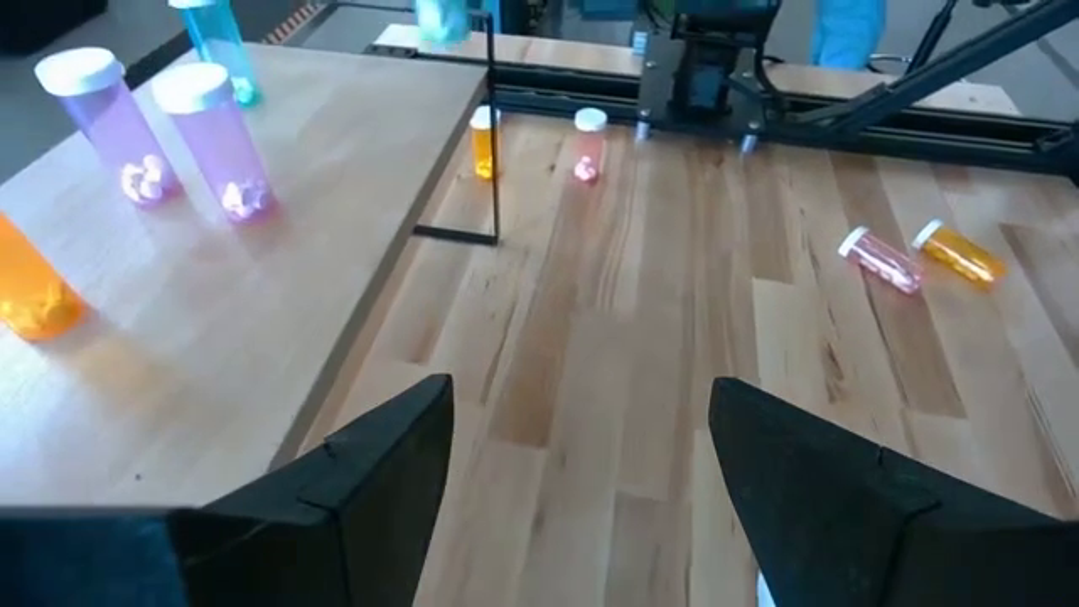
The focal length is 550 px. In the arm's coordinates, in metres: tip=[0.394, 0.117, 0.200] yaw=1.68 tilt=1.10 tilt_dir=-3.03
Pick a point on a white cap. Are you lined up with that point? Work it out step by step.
White cap: at (80, 69)
Going straight down, the gripper lands: below the picture
Offset right in the picture ≈ -0.188 m
Offset up in the picture ≈ 0.146 m
Picture right, in the arm's axes = (cos(yaw), sin(yaw)) = (cos(1.68), sin(1.68)) = (-0.109, 0.994)
Picture up, in the arm's axes = (-sin(yaw), cos(yaw)) = (-0.994, -0.109)
Move = offset right * picture right + offset up * picture up = -0.188 * (-0.109, 0.994) + 0.146 * (-0.994, -0.109) = (-0.125, -0.203) m
New position = tip + move = (0.394, 0.117) + (-0.125, -0.203) = (0.269, -0.086) m
Distance to move = sqrt((-0.125)^2 + (-0.203)^2) = 0.238 m
Lined up (within 0.02 m)? 0.238 >= 0.02, so no
